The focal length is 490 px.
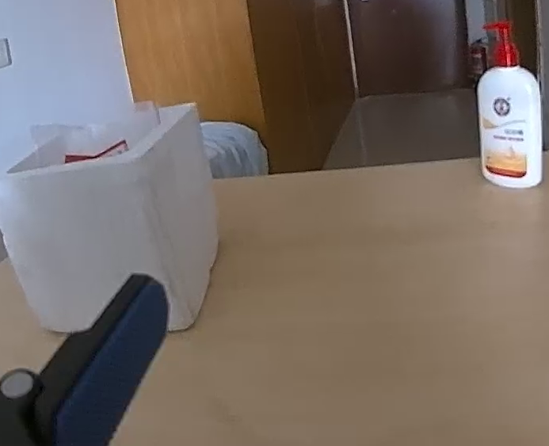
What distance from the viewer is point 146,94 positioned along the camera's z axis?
6.459 ft

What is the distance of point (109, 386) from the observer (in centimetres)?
8.8

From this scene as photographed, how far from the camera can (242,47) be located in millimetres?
1765

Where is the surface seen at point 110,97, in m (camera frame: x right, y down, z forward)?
(-0.676, -0.472, 1.839)

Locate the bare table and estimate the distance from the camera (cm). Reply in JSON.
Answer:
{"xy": [407, 394], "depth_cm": 30.6}

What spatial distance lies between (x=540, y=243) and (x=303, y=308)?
0.233 meters

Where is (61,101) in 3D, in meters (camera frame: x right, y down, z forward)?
(-0.769, -0.389, 1.567)

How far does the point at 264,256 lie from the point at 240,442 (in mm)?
242

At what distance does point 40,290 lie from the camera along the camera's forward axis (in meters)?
0.430

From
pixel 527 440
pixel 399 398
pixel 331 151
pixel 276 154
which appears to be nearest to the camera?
pixel 527 440

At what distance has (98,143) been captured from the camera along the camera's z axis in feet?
1.707

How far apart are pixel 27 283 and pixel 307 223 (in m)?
0.319

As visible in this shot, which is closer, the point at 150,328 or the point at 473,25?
the point at 150,328

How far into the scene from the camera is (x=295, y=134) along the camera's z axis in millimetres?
2291

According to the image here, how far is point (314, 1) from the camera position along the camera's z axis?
2.728 metres

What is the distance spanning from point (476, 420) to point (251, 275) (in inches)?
10.64

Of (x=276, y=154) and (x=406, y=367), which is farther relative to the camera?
(x=276, y=154)

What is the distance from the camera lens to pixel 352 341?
0.367 m
